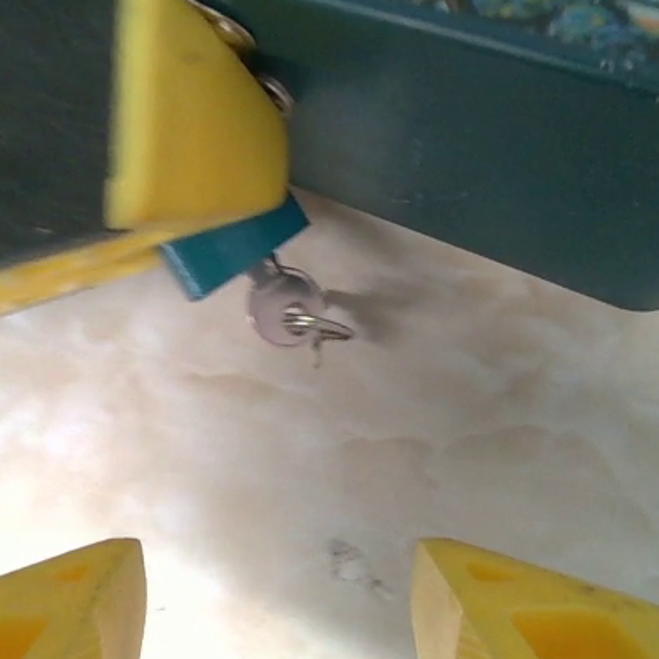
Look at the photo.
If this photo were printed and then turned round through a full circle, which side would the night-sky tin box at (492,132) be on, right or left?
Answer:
Right
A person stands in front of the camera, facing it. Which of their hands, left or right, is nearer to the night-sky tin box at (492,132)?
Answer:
Left
